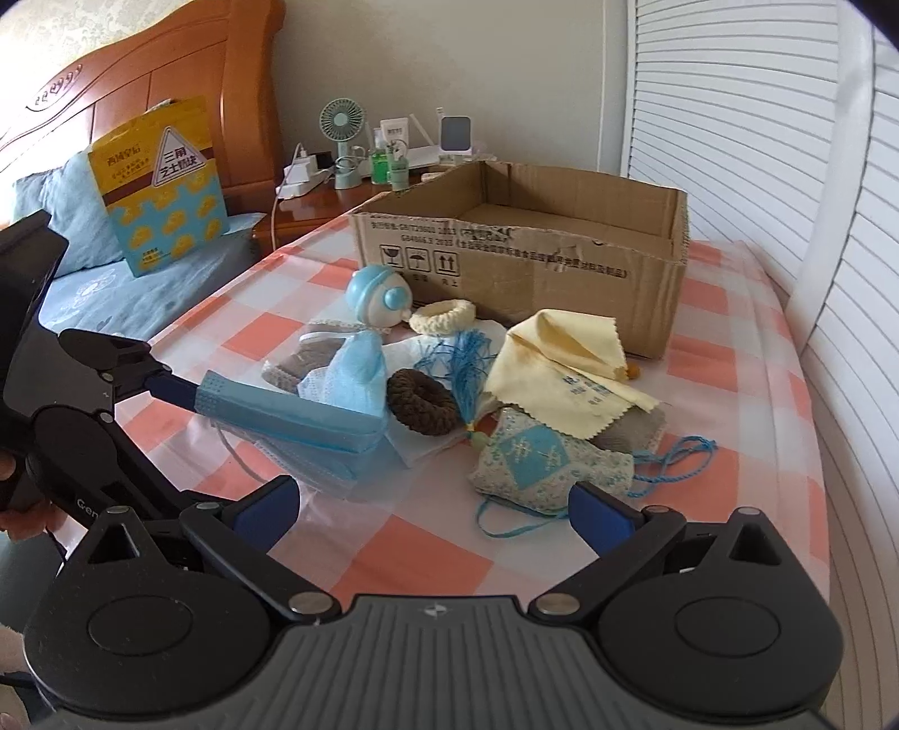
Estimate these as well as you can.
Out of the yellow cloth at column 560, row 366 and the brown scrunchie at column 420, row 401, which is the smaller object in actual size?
brown scrunchie
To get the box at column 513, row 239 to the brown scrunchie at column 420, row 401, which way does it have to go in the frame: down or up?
down
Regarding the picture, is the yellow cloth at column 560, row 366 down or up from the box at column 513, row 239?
down
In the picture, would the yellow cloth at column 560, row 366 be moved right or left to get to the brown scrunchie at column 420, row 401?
left
